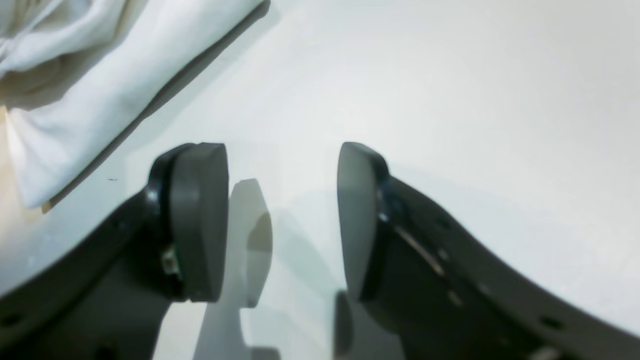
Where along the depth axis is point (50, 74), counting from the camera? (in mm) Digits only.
172
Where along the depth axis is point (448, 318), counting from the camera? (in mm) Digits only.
64
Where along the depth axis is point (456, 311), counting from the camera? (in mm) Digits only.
62
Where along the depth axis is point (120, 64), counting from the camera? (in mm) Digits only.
160
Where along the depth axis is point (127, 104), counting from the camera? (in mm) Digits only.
164
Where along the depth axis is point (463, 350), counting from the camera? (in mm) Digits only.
60
